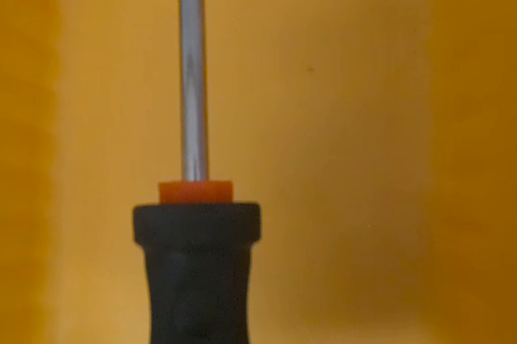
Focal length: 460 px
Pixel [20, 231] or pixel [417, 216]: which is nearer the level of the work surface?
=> Pixel [417, 216]
